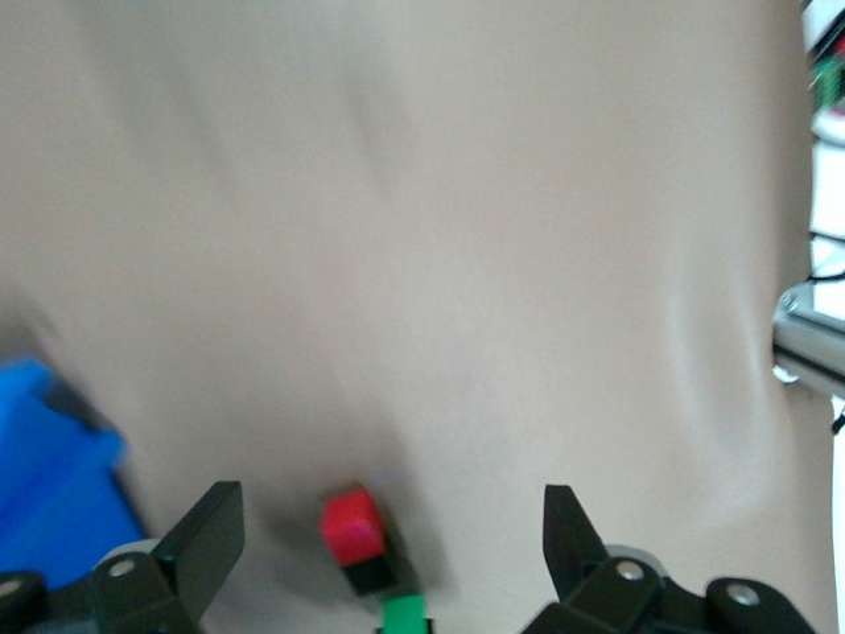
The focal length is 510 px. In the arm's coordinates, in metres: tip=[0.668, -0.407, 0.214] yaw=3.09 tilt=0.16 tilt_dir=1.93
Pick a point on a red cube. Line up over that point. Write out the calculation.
Red cube: at (353, 523)
Spot straight below the gripper: (392, 339)
Offset right in the image ≈ -0.034 m
Offset up in the image ≈ -0.131 m
Image right, in the arm's axes = (cos(yaw), sin(yaw)) = (cos(3.09), sin(3.09)) = (-0.999, 0.052)
Image up, in the arm's axes = (-sin(yaw), cos(yaw)) = (-0.052, -0.999)
Move = offset right · image right + offset up · image up = -0.034 · (-0.999, 0.052) + (-0.131) · (-0.052, -0.999) = (0.041, 0.129) m
Goal = tip + move = (0.668, -0.407) + (0.041, 0.129) = (0.709, -0.278) m
Length of the move = √(0.041² + 0.129²) = 0.135 m
Lined up to begin with (within 0.02 m)? 0.135 ≥ 0.02, so no
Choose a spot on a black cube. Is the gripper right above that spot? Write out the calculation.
Black cube: at (372, 575)
Spot straight below the gripper: (392, 339)
Offset right in the image ≈ -0.023 m
Offset up in the image ≈ -0.189 m
Image right, in the arm's axes = (cos(yaw), sin(yaw)) = (cos(3.09), sin(3.09)) = (-0.999, 0.052)
Image up, in the arm's axes = (-sin(yaw), cos(yaw)) = (-0.052, -0.999)
Move = offset right · image right + offset up · image up = -0.023 · (-0.999, 0.052) + (-0.189) · (-0.052, -0.999) = (0.033, 0.188) m
Goal = tip + move = (0.668, -0.407) + (0.033, 0.188) = (0.701, -0.219) m
Length of the move = √(0.033² + 0.188²) = 0.191 m
Lined up (within 0.02 m)? 0.191 ≥ 0.02, so no
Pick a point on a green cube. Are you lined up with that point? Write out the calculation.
Green cube: at (404, 616)
Spot straight below the gripper: (392, 339)
Offset right in the image ≈ 0.001 m
Offset up in the image ≈ -0.239 m
Image right, in the arm's axes = (cos(yaw), sin(yaw)) = (cos(3.09), sin(3.09)) = (-0.999, 0.052)
Image up, in the arm's axes = (-sin(yaw), cos(yaw)) = (-0.052, -0.999)
Move = offset right · image right + offset up · image up = 0.001 · (-0.999, 0.052) + (-0.239) · (-0.052, -0.999) = (0.011, 0.239) m
Goal = tip + move = (0.668, -0.407) + (0.011, 0.239) = (0.679, -0.168) m
Length of the move = √(0.011² + 0.239²) = 0.239 m
Lined up (within 0.02 m)? 0.239 ≥ 0.02, so no
